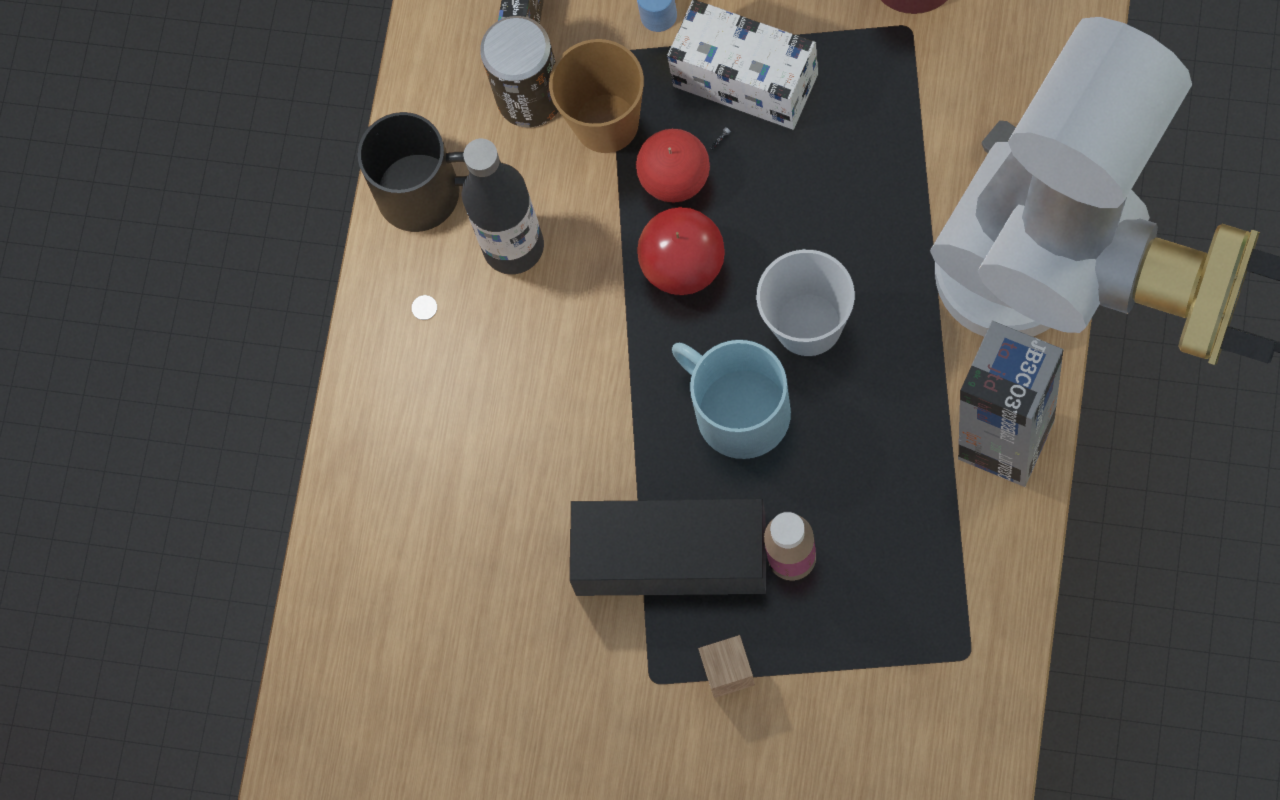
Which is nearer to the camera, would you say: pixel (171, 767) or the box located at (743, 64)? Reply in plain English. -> The box located at (743, 64) is the nearer one.
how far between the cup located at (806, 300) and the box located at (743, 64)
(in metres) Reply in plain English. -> Looks like 0.23 m.
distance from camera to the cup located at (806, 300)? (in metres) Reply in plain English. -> Looks like 2.98 m.
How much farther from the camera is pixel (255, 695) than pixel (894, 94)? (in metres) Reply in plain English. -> Pixel (255, 695) is farther by 0.57 m.
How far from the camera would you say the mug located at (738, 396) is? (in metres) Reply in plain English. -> It's roughly 2.95 m from the lens.
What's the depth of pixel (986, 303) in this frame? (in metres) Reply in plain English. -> Approximately 2.93 m.
